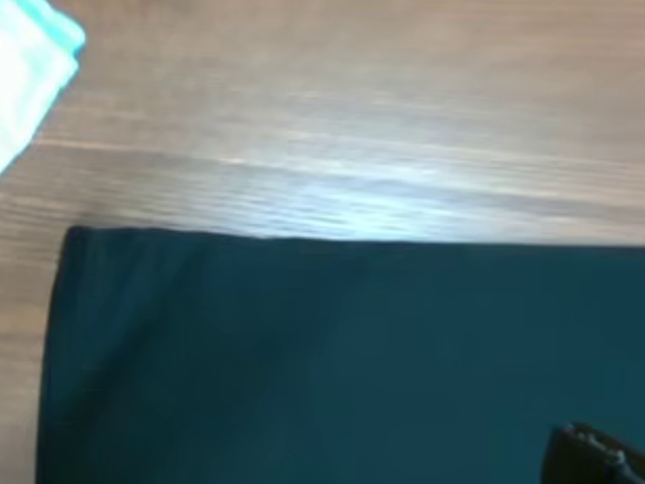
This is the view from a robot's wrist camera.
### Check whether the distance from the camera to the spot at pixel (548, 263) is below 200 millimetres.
no

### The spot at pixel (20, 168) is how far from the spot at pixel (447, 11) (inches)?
Approximately 10.0 inches.

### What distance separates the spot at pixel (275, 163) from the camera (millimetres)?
Estimated at 373 millimetres.

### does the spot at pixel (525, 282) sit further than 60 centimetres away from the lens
no

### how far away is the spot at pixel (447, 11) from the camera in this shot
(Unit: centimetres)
Depth: 40.0 centimetres.

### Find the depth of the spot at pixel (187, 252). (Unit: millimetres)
358 millimetres from the camera.

